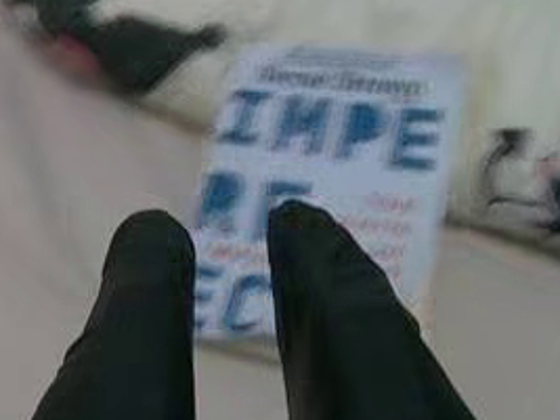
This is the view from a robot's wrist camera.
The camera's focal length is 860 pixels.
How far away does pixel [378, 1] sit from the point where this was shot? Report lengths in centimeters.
About 56.9 centimeters

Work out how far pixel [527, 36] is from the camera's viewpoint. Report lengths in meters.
About 0.547 meters

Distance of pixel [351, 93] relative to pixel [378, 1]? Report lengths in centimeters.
About 7.5 centimeters

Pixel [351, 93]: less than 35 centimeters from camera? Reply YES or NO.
NO

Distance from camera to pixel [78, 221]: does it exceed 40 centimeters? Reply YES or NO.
YES

